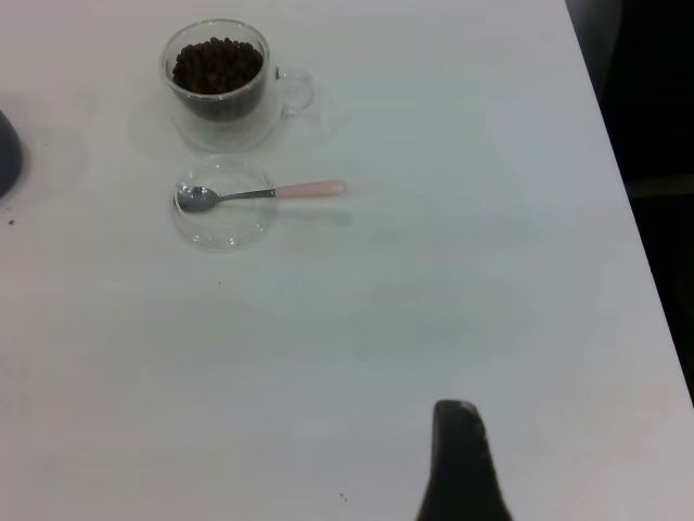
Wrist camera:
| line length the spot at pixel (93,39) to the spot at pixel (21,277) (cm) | 25.9 |
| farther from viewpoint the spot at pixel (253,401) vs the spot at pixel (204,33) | spot at pixel (204,33) |
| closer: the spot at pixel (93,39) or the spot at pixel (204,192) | spot at pixel (204,192) |
